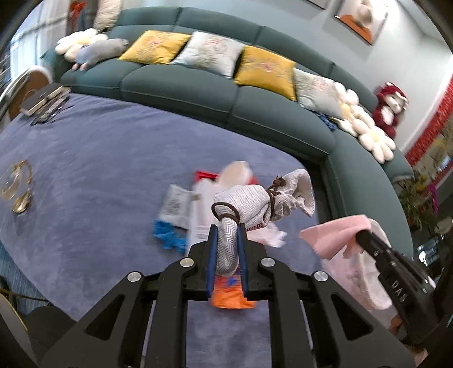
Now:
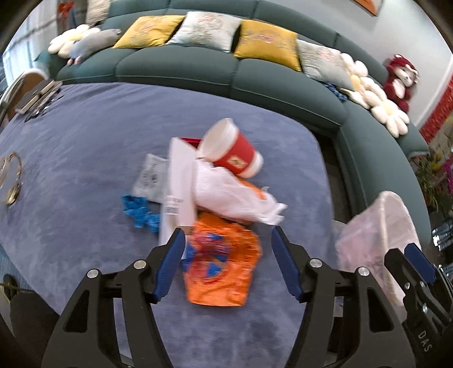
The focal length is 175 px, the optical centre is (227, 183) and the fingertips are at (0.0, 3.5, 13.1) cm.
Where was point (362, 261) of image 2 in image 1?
[344, 274]
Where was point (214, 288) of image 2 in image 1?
[232, 295]
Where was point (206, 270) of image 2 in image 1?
[227, 281]
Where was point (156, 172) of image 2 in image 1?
[179, 201]
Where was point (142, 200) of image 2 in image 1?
[170, 226]
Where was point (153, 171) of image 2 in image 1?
[176, 200]
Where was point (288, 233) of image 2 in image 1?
[282, 252]
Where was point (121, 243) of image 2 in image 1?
[151, 262]
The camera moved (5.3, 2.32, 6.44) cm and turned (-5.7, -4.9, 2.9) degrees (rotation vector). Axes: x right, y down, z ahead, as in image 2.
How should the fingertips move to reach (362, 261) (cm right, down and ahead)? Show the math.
In image 1: (344, 274)
Lens distortion: too large to triangulate
Depth ≈ 20.7 cm
Right of the camera ≈ 23.0 cm
Down from the camera ≈ 13.2 cm
Offset = (right, down, depth) - fingertips = (23.0, 13.2, 20.7) - (0.0, 3.5, 13.1) = (23.0, 9.7, 7.6) cm
Between the fingers? no
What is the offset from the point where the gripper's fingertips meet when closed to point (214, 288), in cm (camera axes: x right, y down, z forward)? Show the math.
In image 1: (232, 295)
Lens distortion: too large to triangulate
Depth ≈ 17.8 cm
Right of the camera ≈ -1.5 cm
Down from the camera ≈ 12.4 cm
Offset = (right, down, depth) - fingertips = (-1.5, 12.4, 17.8) - (0.0, 3.5, 13.1) = (-1.5, 8.9, 4.7) cm
Between the fingers? no
